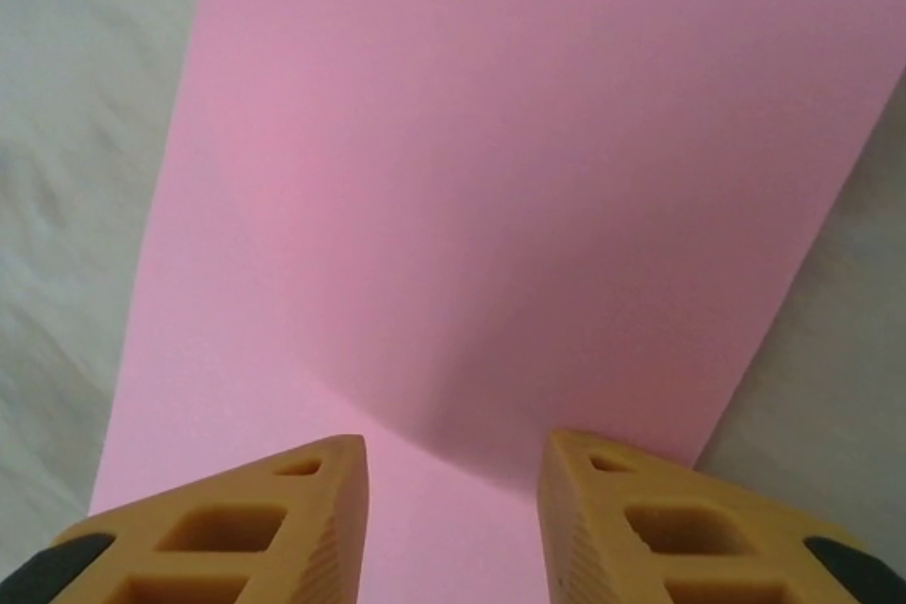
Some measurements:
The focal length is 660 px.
How far are the gripper fingertips from the pink paper @ column 533, row 97?
Answer: 5.2 centimetres.
